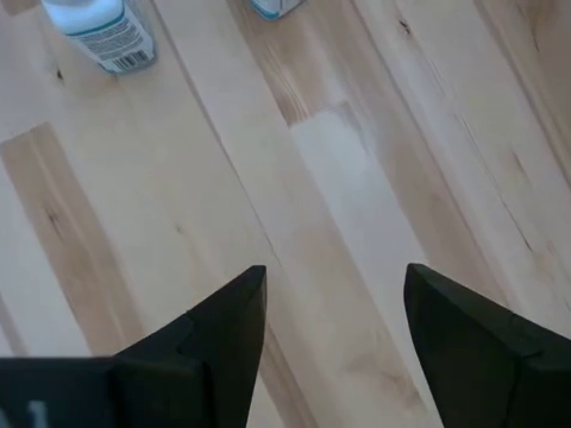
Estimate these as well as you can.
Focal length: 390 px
What's the fingertip-to-target distance if the target is the small bottle at (101, 24)? 7.4in.
